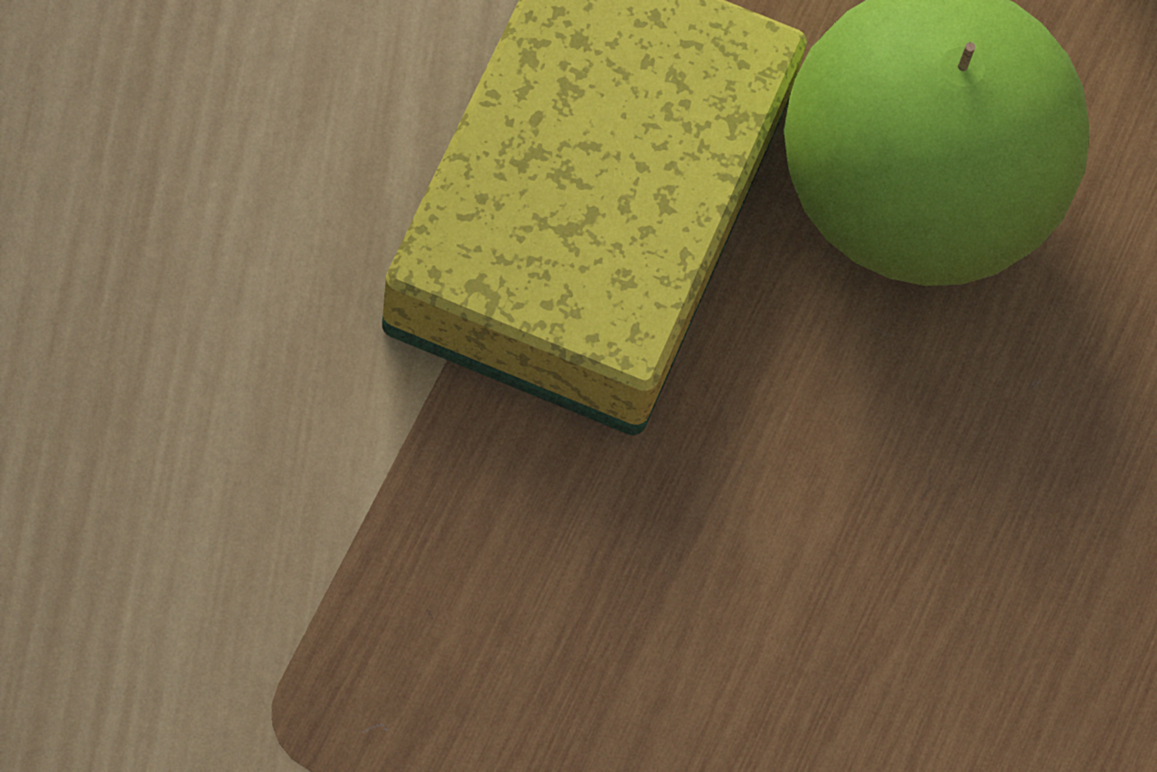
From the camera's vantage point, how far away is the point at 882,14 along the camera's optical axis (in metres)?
0.888

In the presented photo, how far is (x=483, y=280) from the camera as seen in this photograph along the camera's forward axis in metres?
0.884

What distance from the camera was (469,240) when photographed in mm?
888

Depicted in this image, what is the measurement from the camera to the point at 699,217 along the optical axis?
89.7 cm

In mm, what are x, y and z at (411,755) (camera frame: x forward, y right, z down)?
(865, -41, 90)

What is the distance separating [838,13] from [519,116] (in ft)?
0.354

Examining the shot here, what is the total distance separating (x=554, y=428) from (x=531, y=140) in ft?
0.242

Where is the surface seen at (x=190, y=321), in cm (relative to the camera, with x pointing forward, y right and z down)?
(90.7, -10.0, -1.7)

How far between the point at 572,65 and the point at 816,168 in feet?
0.234

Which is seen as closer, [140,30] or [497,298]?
[497,298]

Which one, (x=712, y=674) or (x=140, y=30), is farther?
(x=140, y=30)

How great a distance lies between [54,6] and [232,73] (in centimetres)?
5.1

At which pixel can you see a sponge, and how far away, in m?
[592,196], 0.896 m

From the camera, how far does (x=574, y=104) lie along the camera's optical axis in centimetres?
90.7

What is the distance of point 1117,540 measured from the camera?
0.905 meters

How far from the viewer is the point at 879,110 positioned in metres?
0.874

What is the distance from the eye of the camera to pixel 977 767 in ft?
2.877
